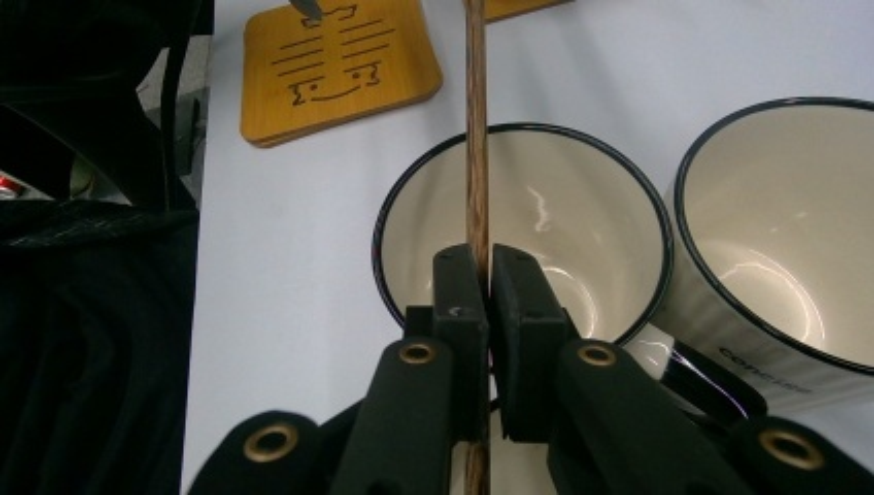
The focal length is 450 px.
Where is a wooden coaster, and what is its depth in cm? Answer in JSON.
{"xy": [341, 56], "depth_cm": 32.4}
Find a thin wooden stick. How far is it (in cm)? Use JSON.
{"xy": [475, 133], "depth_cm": 12.0}
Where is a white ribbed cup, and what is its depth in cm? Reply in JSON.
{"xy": [576, 221], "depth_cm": 18.2}
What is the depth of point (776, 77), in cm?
26.2
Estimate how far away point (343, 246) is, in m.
0.258
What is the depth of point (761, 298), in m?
0.201
